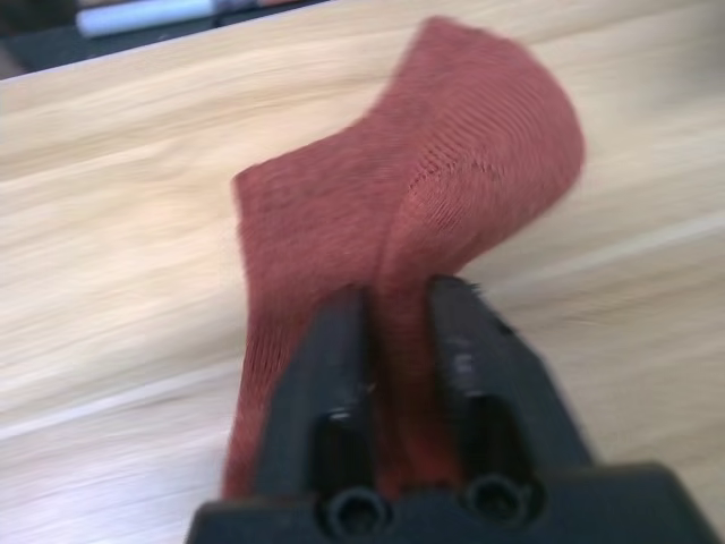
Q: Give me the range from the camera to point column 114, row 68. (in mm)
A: 159
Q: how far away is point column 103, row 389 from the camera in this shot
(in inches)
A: 5
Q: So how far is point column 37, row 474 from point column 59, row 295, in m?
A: 0.05
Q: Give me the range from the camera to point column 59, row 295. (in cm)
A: 13
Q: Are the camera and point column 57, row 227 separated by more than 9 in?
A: no
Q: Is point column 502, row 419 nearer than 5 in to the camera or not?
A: yes
